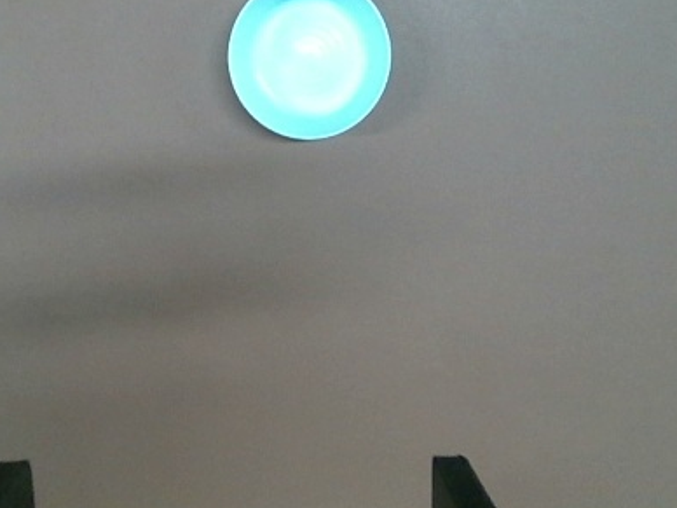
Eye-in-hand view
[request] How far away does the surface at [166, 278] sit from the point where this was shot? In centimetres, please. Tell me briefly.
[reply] 57.5 cm, roughly.
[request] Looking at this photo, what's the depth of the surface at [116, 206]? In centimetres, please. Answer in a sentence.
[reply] It's 55.6 cm away.
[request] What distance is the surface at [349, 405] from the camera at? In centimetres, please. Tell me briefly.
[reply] Roughly 61.3 cm.
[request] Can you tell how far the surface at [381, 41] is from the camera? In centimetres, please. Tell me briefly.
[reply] Somewhere near 50.6 cm.
